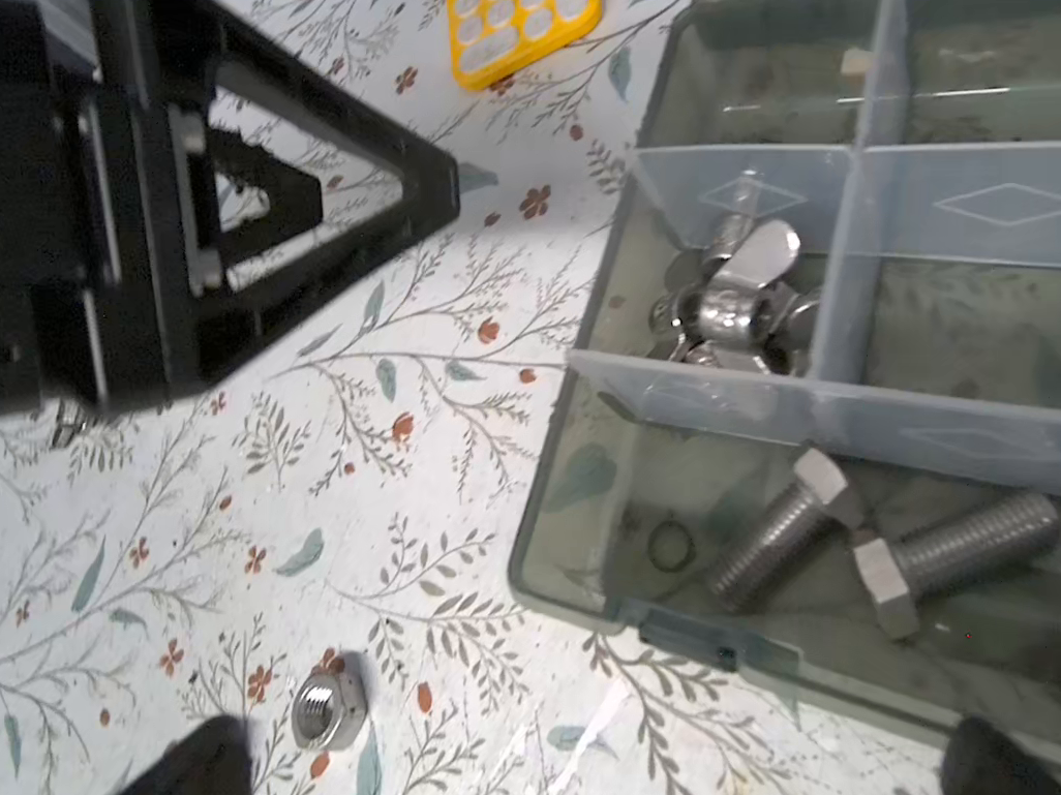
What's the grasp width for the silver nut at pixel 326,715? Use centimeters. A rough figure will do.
3 centimetres.
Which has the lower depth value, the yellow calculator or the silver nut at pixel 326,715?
The silver nut.
